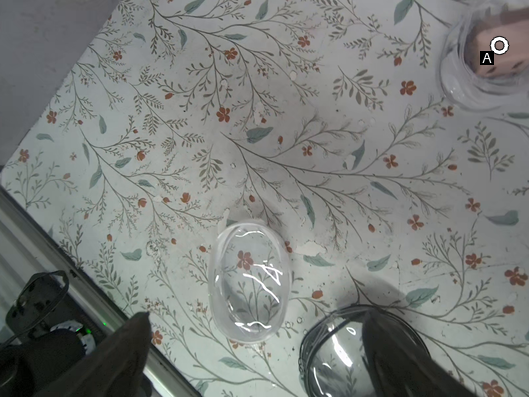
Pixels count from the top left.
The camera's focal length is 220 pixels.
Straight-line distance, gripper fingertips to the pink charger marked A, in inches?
My estimate: 12 inches.

